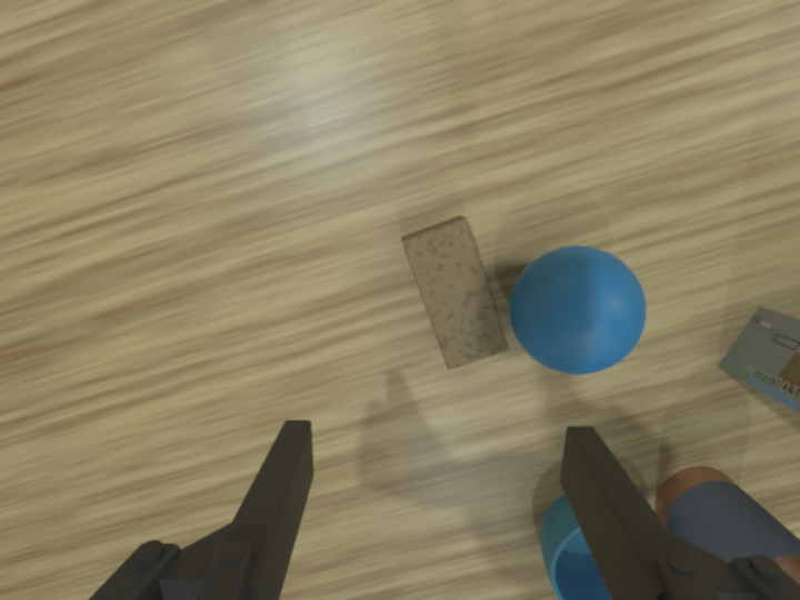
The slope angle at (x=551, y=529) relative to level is 85°.
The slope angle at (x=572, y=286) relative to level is 39°.
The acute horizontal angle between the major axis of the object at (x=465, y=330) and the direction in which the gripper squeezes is 69°.
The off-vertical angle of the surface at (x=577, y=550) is 90°.
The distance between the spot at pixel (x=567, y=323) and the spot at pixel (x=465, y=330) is 55 mm.
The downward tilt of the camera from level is 77°.
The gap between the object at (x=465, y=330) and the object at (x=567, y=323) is 5 mm.
